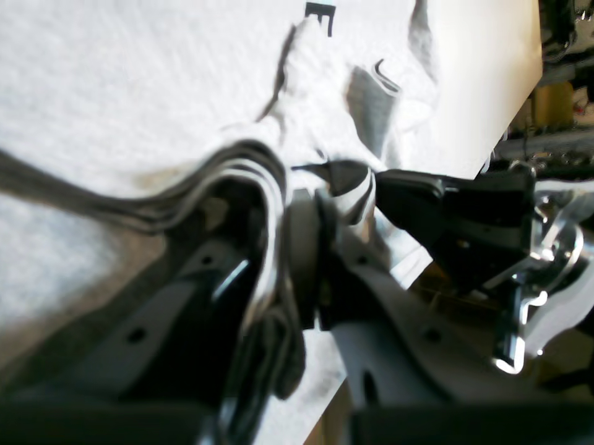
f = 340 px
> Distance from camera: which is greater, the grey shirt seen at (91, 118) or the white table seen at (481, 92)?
The white table.
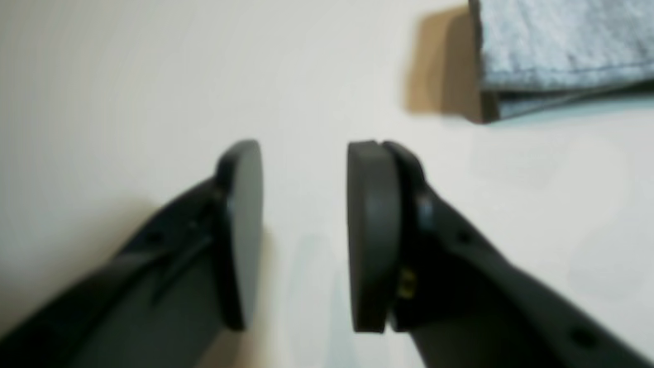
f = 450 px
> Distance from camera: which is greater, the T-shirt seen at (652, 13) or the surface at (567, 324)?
The T-shirt seen at (652, 13).
